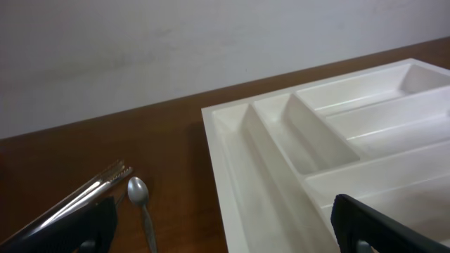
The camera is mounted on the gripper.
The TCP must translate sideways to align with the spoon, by 0.123 m left.
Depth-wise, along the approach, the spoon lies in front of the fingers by 0.177 m.
